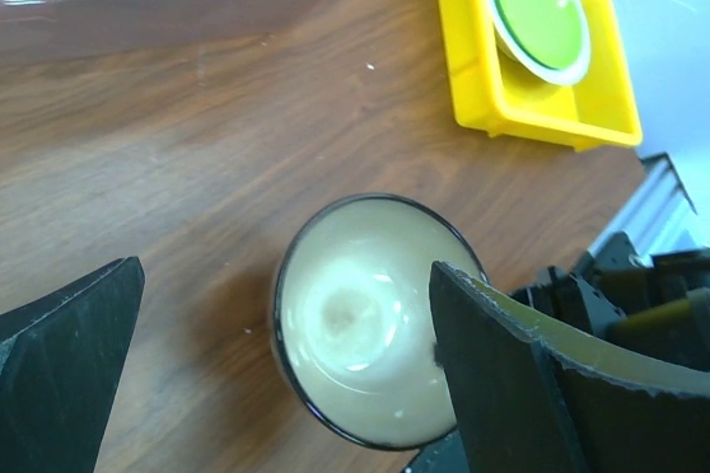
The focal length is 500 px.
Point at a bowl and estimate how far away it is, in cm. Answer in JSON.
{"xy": [351, 321], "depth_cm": 29.8}
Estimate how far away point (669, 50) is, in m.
0.64
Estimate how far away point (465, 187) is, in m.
0.47
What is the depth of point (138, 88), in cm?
33.3
